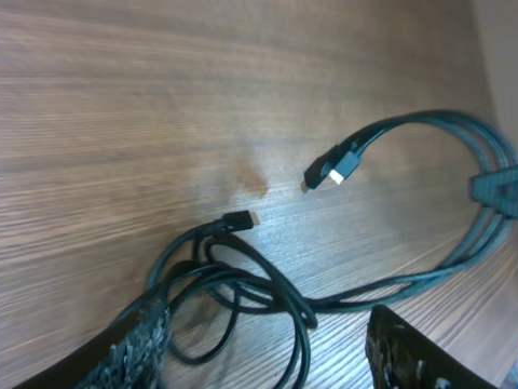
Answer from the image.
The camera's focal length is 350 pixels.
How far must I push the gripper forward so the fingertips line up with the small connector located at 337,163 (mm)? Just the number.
189
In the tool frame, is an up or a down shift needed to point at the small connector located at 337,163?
down
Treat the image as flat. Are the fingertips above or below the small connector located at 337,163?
below
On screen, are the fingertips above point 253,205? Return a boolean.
false
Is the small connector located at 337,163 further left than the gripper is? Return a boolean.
false
